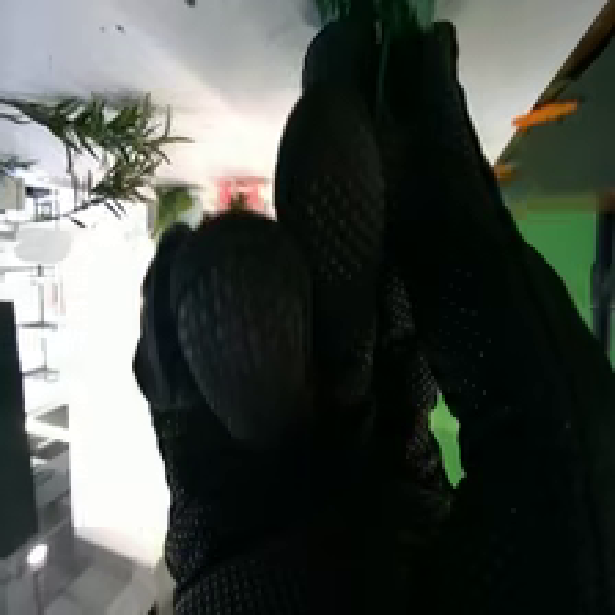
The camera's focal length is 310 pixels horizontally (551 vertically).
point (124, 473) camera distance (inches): 102.8
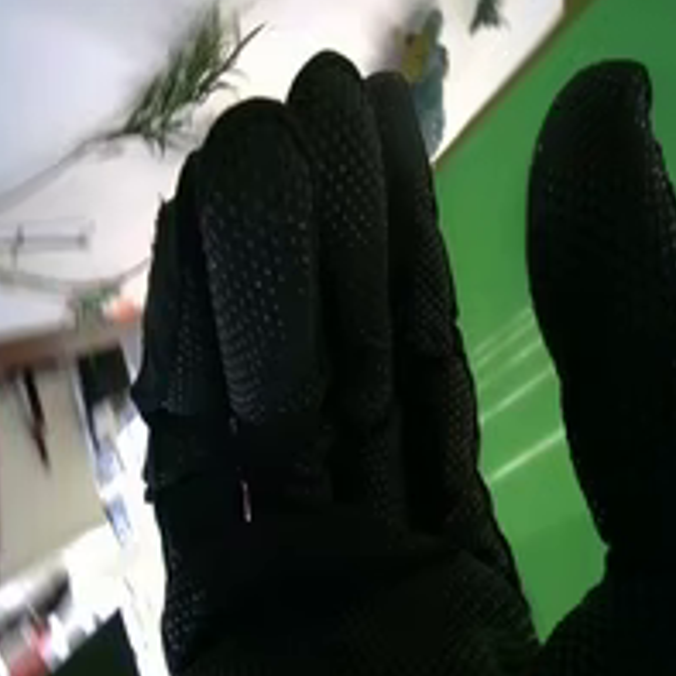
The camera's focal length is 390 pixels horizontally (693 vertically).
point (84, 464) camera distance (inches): 76.5
